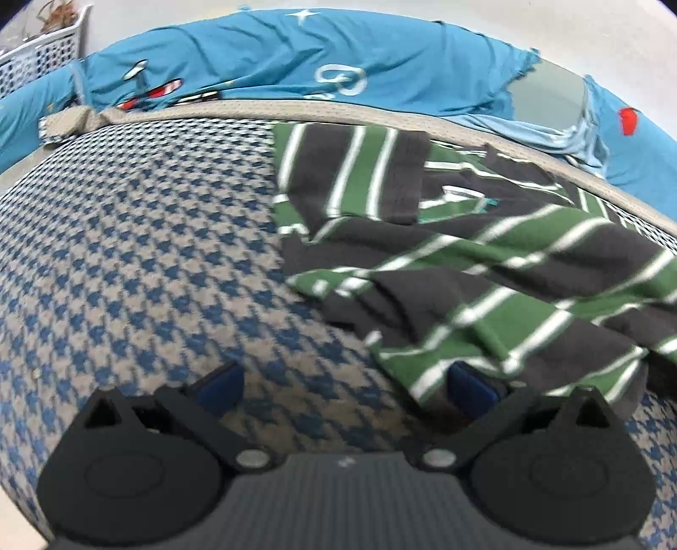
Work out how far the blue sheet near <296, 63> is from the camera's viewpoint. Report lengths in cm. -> 37.2 cm, roughly.
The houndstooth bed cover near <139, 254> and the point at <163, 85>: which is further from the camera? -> The point at <163, 85> is deeper.
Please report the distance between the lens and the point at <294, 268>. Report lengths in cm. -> It's 20.4 cm away.
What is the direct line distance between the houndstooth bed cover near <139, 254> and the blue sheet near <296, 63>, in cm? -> Roughly 36.0 cm.
